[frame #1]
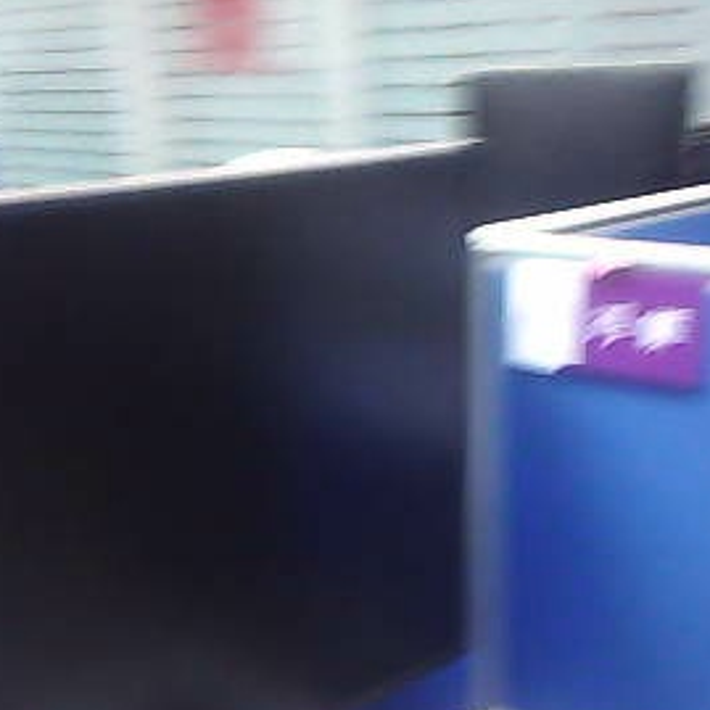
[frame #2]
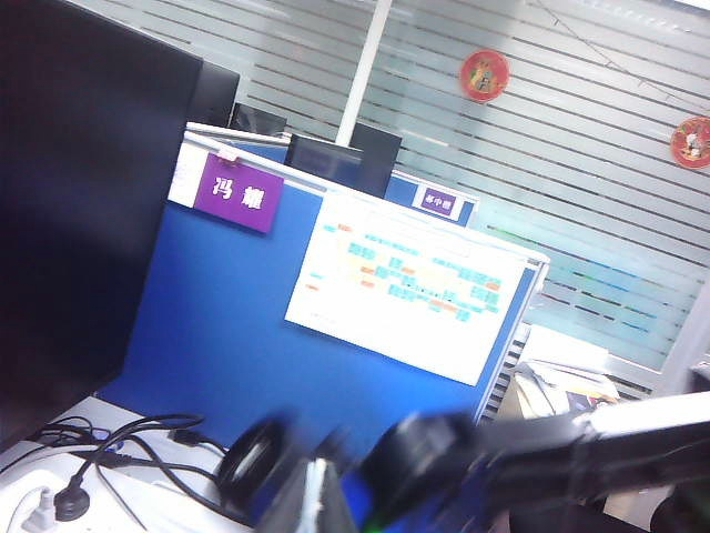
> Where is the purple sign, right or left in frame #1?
Right.
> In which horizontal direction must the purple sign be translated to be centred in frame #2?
Right.
